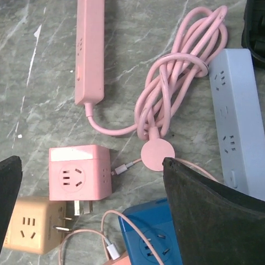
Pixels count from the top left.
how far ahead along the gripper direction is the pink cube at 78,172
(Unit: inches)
2.0 in
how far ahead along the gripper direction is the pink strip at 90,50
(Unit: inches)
7.0 in
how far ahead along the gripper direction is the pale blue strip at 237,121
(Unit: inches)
3.0 in
